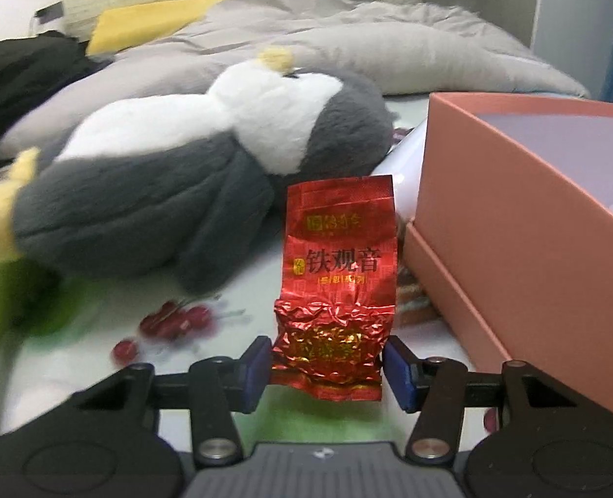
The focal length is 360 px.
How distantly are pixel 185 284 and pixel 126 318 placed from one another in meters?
0.048

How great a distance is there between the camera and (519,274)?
5.52 inches

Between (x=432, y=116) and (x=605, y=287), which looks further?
(x=432, y=116)

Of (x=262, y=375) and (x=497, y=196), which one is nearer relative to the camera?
(x=262, y=375)

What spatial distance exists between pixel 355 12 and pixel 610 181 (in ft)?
2.415

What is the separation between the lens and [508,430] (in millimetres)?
54

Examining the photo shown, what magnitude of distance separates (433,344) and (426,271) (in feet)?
0.154

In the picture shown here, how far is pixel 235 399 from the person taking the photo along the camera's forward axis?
0.092 m

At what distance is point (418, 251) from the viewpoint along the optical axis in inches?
8.89

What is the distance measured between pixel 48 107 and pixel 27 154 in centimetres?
30.0

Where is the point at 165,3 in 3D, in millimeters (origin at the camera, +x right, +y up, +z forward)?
(-661, 1125, 1298)

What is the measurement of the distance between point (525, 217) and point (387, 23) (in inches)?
22.09

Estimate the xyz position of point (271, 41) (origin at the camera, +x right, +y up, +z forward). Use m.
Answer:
(-0.059, 0.326, 0.503)

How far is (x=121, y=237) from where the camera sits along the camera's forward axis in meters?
0.185

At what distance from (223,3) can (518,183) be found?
1.071 meters

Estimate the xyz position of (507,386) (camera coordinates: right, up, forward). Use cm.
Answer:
(4.7, -3.3, 7.2)

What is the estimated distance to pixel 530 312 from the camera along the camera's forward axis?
13.6 cm

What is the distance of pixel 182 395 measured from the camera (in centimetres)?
8.6

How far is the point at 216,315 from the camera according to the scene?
22.5cm

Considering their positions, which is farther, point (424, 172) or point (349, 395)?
point (424, 172)

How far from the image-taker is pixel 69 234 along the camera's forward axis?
0.170 m

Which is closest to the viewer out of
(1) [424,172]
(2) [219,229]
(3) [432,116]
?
(3) [432,116]

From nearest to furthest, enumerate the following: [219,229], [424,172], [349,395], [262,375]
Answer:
[262,375] → [349,395] → [424,172] → [219,229]
